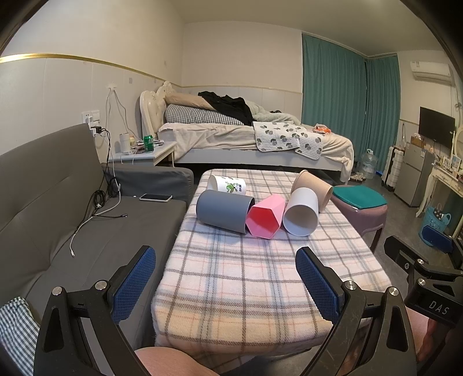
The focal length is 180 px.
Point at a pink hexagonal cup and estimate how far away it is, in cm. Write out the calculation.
Location: (264, 217)
Edge pixels: (249, 211), (282, 219)
Apparent span = sqrt((282 - 249)**2 + (219 - 211)**2) = 34 px
Actual span ~ 6.1 cm
Depth = focal length * actual span / apparent span = 180 * 6.1 / 34 = 32.3 cm
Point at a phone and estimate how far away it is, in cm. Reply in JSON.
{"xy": [147, 197], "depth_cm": 85.9}
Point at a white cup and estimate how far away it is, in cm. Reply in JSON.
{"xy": [301, 213], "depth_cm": 31.5}
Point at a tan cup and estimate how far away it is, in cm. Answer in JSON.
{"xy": [307, 180], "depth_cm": 39.7}
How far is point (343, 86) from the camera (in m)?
2.33
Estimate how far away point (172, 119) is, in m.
1.60
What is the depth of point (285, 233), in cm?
33.5
